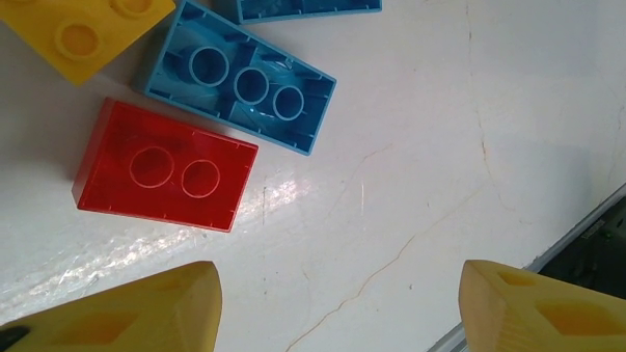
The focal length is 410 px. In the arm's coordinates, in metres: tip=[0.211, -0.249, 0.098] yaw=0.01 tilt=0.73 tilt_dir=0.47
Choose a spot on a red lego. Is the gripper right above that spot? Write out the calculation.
Red lego: at (167, 164)
Spot straight below the gripper: (230, 213)
Error right in the image ≈ -0.019 m
Error up in the image ≈ 0.020 m
Image right, in the arm's axes = (cos(yaw), sin(yaw)) = (cos(0.01), sin(0.01)) = (1.000, 0.010)
Image up, in the arm's axes = (-sin(yaw), cos(yaw)) = (-0.010, 1.000)
Move = error right * image right + error up * image up = -0.019 * (1.000, 0.010) + 0.020 * (-0.010, 1.000) = (-0.019, 0.020) m
Target = tip + move = (0.211, -0.249) + (-0.019, 0.020) = (0.192, -0.229) m
Length of the move = sqrt((-0.019)^2 + 0.020^2) = 0.028 m
Lined up (within 0.02 m)? 0.028 >= 0.02, so no
